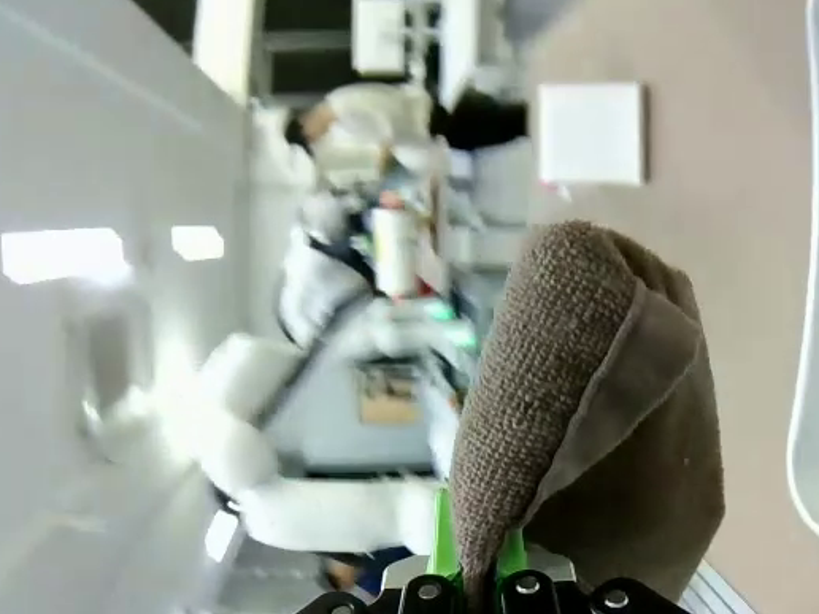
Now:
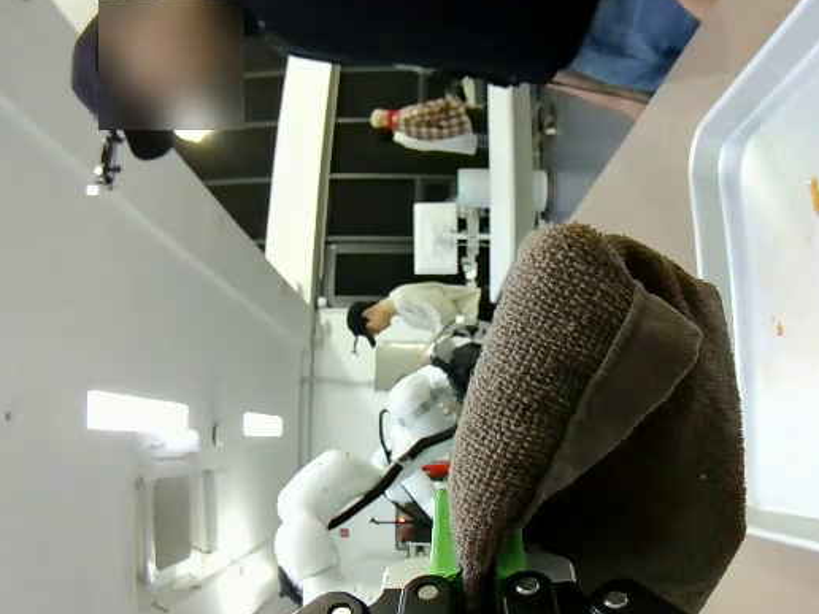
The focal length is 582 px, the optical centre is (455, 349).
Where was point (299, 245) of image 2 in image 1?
[230, 46]
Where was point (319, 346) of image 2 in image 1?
[254, 150]
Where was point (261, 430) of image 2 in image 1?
[196, 247]
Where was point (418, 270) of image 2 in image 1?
[360, 67]
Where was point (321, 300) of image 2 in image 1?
[255, 100]
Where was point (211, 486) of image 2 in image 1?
[147, 315]
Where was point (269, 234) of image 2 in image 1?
[196, 36]
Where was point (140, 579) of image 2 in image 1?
[82, 434]
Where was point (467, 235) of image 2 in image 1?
[414, 31]
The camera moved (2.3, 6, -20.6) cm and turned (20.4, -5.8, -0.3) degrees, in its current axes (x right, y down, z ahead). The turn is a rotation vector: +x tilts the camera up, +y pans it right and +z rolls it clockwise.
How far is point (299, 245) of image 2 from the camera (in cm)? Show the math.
Match in image 1: (230, 46)
Lens distortion: too large to triangulate
Depth ≈ 552.2 cm
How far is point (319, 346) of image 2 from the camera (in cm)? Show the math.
Match in image 1: (254, 150)
Lens distortion: too large to triangulate
Depth ≈ 562.6 cm
